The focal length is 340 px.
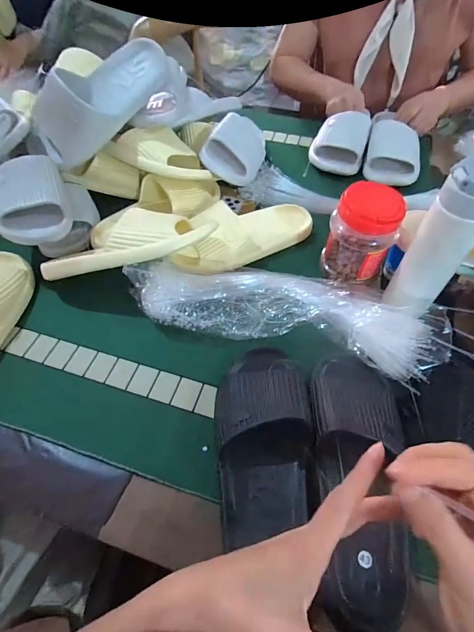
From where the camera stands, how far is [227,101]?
76.7 cm

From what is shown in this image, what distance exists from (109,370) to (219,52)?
2.572 metres

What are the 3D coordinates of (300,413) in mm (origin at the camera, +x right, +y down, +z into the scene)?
(67, 103, 363)

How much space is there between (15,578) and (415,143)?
3.225 feet

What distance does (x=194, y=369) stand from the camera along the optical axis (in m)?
0.460

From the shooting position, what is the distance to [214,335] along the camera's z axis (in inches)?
19.08

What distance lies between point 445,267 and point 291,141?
1.828ft

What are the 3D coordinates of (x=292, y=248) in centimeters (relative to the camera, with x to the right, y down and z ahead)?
(10.1, -12.1, 61.8)

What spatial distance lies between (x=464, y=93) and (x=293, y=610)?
1.025 m

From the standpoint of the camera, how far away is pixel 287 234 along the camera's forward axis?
594 mm

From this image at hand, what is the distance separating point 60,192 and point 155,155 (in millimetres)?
163

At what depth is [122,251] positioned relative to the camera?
0.454 meters

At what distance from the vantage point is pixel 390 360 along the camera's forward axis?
1.450 ft

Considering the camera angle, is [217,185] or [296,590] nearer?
[296,590]

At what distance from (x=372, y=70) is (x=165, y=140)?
55.3 centimetres

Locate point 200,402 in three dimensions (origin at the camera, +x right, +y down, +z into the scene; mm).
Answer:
(-46, 109, 434)

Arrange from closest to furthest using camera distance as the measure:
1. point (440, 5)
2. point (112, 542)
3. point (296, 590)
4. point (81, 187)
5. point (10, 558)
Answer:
1. point (296, 590)
2. point (112, 542)
3. point (10, 558)
4. point (81, 187)
5. point (440, 5)

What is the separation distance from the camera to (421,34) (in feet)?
2.462

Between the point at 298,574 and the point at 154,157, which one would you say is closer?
the point at 298,574

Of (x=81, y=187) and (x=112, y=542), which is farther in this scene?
(x=81, y=187)

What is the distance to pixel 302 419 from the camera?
359 millimetres

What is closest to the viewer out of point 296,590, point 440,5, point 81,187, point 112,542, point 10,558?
point 296,590

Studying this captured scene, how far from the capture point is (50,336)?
490 mm
